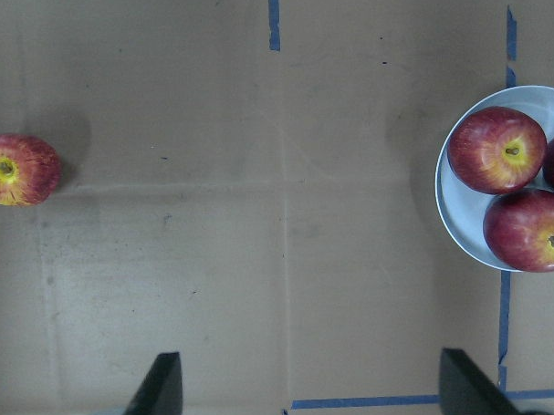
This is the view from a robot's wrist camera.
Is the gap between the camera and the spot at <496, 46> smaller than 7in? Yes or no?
no
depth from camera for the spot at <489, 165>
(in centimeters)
36.2
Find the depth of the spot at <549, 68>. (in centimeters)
42.3
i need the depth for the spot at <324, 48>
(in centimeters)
41.8
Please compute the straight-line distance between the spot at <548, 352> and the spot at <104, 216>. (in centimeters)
49.3
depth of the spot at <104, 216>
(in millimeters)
433
